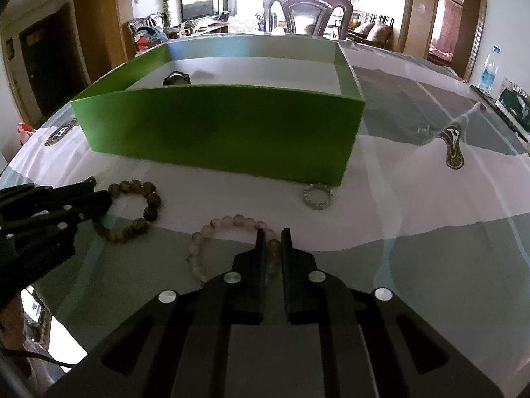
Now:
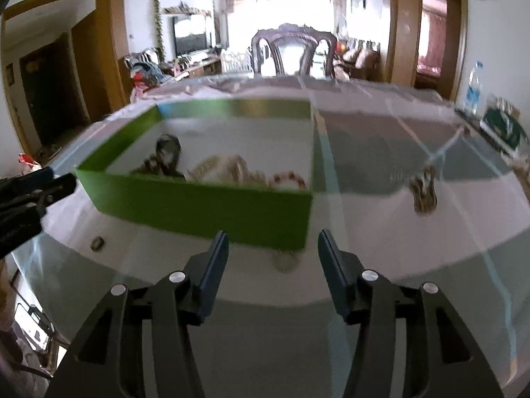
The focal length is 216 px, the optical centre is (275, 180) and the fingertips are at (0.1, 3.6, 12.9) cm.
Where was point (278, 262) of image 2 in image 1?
[310, 198]
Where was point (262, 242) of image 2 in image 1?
[287, 175]
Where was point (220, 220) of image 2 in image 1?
[243, 144]
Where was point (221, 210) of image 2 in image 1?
[248, 125]
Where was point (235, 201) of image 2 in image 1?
[270, 111]
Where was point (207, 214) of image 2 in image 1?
[228, 133]
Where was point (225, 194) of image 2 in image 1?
[258, 100]
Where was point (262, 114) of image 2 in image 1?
[284, 53]
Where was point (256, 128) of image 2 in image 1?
[276, 68]
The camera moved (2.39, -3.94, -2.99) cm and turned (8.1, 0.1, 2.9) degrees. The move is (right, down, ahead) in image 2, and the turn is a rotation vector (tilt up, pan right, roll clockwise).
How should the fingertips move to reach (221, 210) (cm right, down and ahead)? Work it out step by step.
Same point in image 1: (248, 125)
Lens distortion: small
With the camera's turn undone = (248, 125) rotated by (-8.1, -0.1, -2.9) degrees = (246, 158)
Shift in y = 158 - 210 = -52 px
Pixels from centre = 158 - 180 = -22 px
Depth = (focal length · move down - pixels from centre · move ahead) / shift = (216 · (-3.94) - (-22) · (-2.99)) / (-52) = (-851.04 - 65.78) / (-52) = -916.82 / (-52) = 17.6 cm
Right of the camera = (x - centre x) · depth / focal length = (221 - 275) · 17.6 / 216 = -4.4 cm
Down from the camera = (y - centre y) · depth / focal length = (210 - 180) · 17.6 / 216 = 2.4 cm
Offset = (right, down, depth) - fingertips = (-4.4, 2.4, 17.6) - (0.1, 3.6, 12.9) = (-4.5, -1.2, 4.7) cm
Between the fingers? no
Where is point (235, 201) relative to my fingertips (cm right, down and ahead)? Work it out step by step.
Same point in image 1: (270, 111)
Lens distortion: small
With the camera's turn undone = (270, 111) rotated by (-8.1, -0.1, -2.9) degrees = (267, 144)
Shift in y = 144 - 201 = -57 px
Pixels from centre = 144 - 180 = -36 px
Depth = (focal length · move down - pixels from centre · move ahead) / shift = (216 · (-3.94) - (-36) · (-2.99)) / (-57) = (-851.04 - 107.64) / (-57) = -958.68 / (-57) = 16.8 cm
Right of the camera = (x - centre x) · depth / focal length = (235 - 275) · 16.8 / 216 = -3.1 cm
Down from the camera = (y - centre y) · depth / focal length = (201 - 180) · 16.8 / 216 = 1.6 cm
Offset = (right, down, depth) - fingertips = (-3.1, 1.6, 16.8) - (0.1, 3.6, 12.9) = (-3.2, -2.0, 3.9) cm
Between the fingers? no
